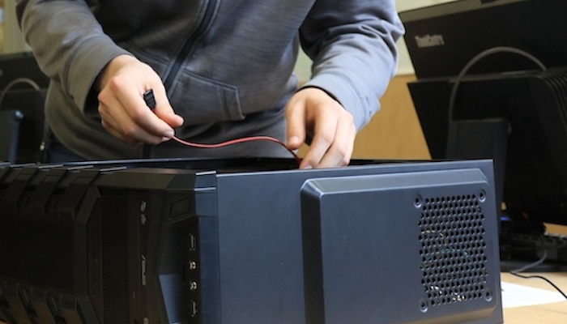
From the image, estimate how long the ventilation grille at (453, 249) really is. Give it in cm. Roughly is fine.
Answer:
approx. 13 cm
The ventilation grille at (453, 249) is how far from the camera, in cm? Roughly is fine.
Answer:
approx. 160 cm
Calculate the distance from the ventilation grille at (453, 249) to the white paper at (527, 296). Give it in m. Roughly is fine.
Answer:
approx. 0.36 m
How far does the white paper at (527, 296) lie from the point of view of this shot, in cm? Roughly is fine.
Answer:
approx. 191 cm
